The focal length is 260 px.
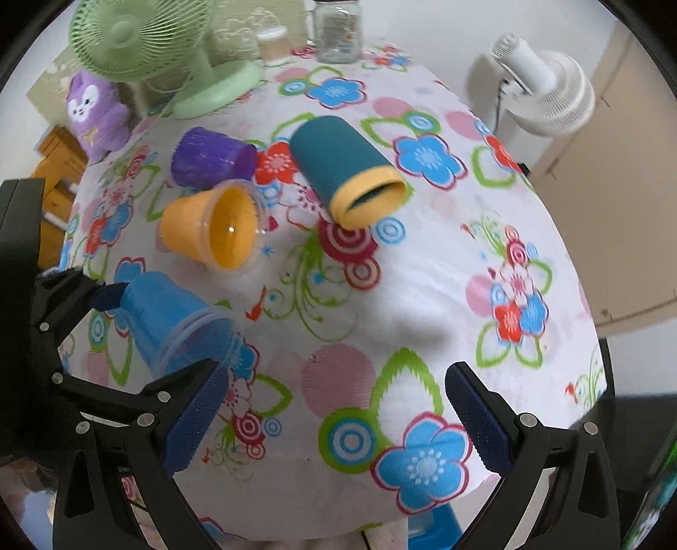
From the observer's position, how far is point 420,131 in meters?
0.257

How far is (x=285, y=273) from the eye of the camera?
0.218 m

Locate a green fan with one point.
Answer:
(140, 46)

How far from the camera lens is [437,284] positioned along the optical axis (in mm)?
206

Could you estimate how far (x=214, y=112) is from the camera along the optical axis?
0.301 m

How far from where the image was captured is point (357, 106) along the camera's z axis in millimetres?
275

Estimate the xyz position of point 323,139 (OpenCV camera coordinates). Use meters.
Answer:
(-0.011, -0.127, 0.195)

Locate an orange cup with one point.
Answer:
(211, 228)

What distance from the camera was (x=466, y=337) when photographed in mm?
193

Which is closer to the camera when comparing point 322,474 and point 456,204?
point 322,474

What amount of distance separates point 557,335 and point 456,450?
14.8cm

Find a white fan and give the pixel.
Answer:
(546, 93)

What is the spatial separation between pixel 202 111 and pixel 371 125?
0.270 metres

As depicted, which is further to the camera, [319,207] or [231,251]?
[319,207]

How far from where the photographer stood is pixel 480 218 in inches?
8.70

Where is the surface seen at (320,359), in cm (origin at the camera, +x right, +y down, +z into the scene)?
(-1.2, 5.5, 19.7)

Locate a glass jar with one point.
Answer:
(338,30)

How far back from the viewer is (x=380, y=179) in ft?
0.576

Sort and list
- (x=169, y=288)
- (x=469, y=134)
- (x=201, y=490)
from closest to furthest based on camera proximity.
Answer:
(x=169, y=288) → (x=201, y=490) → (x=469, y=134)

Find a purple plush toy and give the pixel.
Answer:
[97, 114]

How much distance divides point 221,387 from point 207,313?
51 millimetres

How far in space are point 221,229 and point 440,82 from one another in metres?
0.396

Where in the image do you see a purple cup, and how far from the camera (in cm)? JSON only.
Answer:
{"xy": [207, 158], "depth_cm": 20.1}
